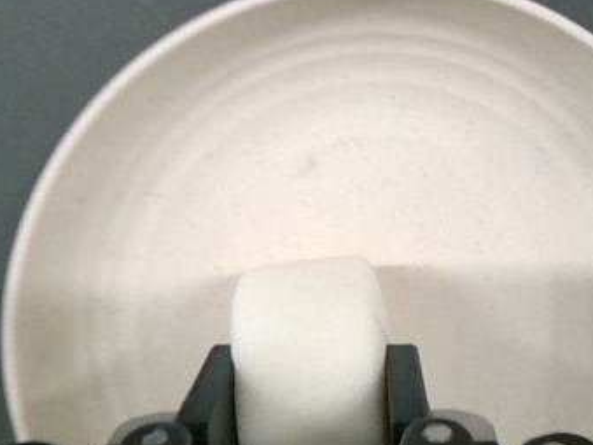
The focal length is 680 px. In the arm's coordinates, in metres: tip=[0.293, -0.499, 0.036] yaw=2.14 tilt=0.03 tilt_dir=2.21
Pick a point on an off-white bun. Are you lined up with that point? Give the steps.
Off-white bun: pixel (306, 386)
Spot straight below the gripper: (316, 413)
Error right in the picture ≈ -0.001 m
Error up in the picture ≈ 0.016 m
Picture right, in the arm's axes = (cos(yaw), sin(yaw)) = (cos(2.14), sin(2.14)) = (-0.539, 0.842)
Picture up, in the arm's axes = (-sin(yaw), cos(yaw)) = (-0.842, -0.539)
Move = error right × picture right + error up × picture up = -0.001 × (-0.539, 0.842) + 0.016 × (-0.842, -0.539) = (-0.013, -0.009) m
Goal = tip + move = (0.293, -0.499) + (-0.013, -0.009) = (0.280, -0.508) m
Length of the move = √((-0.013)² + (-0.009)²) = 0.016 m
Lined up (within 0.02 m)? 0.016 < 0.02, so yes
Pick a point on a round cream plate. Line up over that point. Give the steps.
Round cream plate: pixel (371, 151)
Spot straight below the gripper: (316, 413)
Error right in the picture ≈ 0.016 m
Error up in the picture ≈ 0.060 m
Picture right, in the arm's axes = (cos(yaw), sin(yaw)) = (cos(2.14), sin(2.14)) = (-0.539, 0.842)
Picture up, in the arm's axes = (-sin(yaw), cos(yaw)) = (-0.842, -0.539)
Move = error right × picture right + error up × picture up = 0.016 × (-0.539, 0.842) + 0.060 × (-0.842, -0.539) = (-0.059, -0.019) m
Goal = tip + move = (0.293, -0.499) + (-0.059, -0.019) = (0.234, -0.518) m
Length of the move = √((-0.059)² + (-0.019)²) = 0.062 m
Lined up already (within 0.02 m)? 0.062 ≥ 0.02, so no
